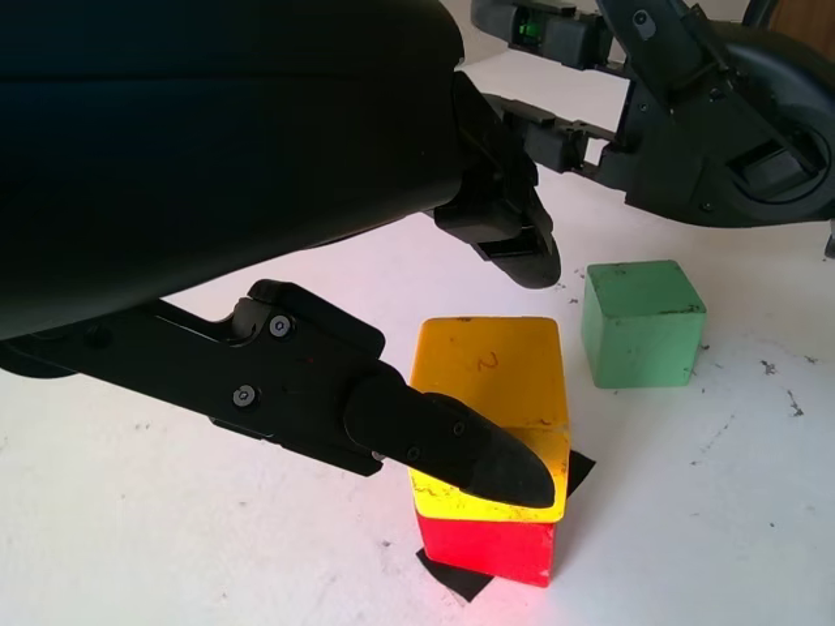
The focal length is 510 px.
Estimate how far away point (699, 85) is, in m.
0.196
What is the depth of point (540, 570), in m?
0.190
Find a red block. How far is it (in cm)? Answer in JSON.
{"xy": [512, 551], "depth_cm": 18.5}
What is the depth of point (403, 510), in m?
0.233
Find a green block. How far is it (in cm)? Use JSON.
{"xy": [645, 312], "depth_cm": 24.4}
